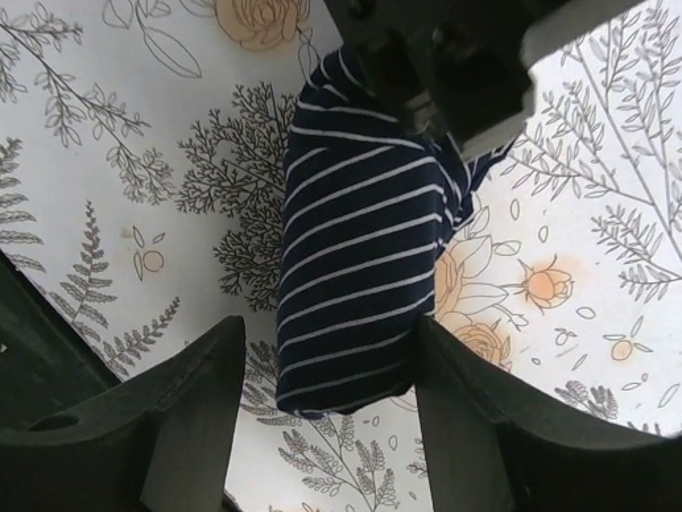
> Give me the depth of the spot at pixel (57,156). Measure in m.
0.164 meters
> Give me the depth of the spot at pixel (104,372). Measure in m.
0.187 meters
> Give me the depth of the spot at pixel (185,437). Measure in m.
0.089 meters
